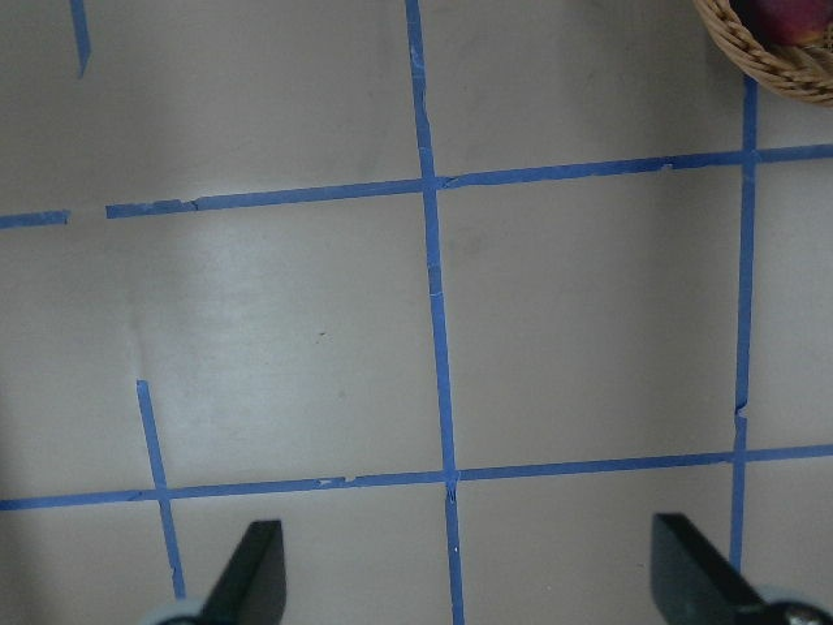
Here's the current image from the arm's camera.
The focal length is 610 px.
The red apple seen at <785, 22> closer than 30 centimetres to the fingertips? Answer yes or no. No
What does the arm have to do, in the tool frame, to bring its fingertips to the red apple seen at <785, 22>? Right: 21.8 centimetres, then up: 21.5 centimetres, then forward: 24.4 centimetres
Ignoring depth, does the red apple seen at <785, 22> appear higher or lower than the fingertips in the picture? Higher
